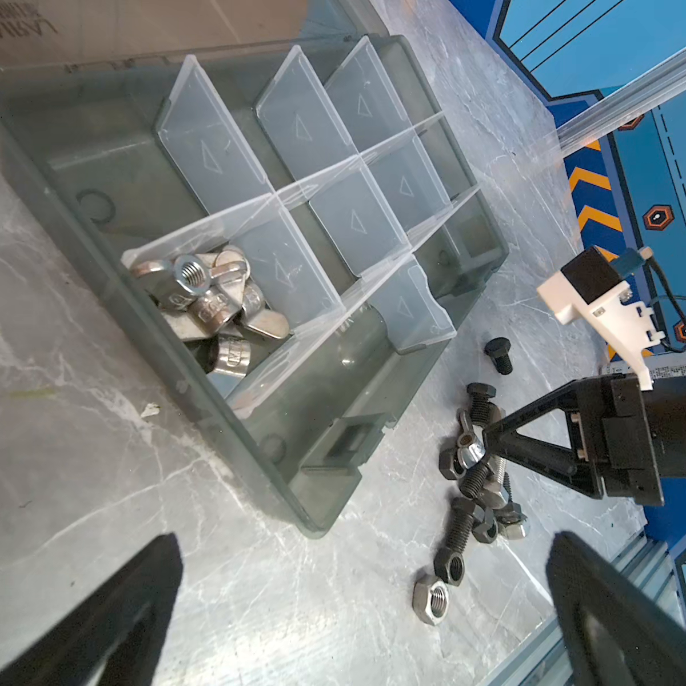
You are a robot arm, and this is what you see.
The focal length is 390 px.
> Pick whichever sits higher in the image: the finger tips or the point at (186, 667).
In the image, the finger tips appear higher than the point at (186, 667).
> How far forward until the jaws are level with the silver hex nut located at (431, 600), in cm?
9.3 centimetres forward.
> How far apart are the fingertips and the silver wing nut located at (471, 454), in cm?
23.7 centimetres, roughly.
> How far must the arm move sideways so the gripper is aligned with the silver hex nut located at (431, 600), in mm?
45 millimetres right.
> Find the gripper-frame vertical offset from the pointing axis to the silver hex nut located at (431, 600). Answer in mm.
The up/down offset of the silver hex nut located at (431, 600) from the tool axis, in the gripper's own frame, is 172 millimetres down.
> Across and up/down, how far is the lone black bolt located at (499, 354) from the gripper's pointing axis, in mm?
In the gripper's frame, pointing the fingers straight at the lone black bolt located at (499, 354) calls for a shift of 137 millimetres right and 98 millimetres down.
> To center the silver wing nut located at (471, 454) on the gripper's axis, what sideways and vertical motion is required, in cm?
In the gripper's own frame, pointing the fingers straight at the silver wing nut located at (471, 454) calls for a shift of 8.8 centimetres right and 13.1 centimetres down.
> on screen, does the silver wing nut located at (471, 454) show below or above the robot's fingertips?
The silver wing nut located at (471, 454) appears above the robot's fingertips in the image.
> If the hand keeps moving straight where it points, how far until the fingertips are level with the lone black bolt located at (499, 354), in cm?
Close to 27.1 centimetres.
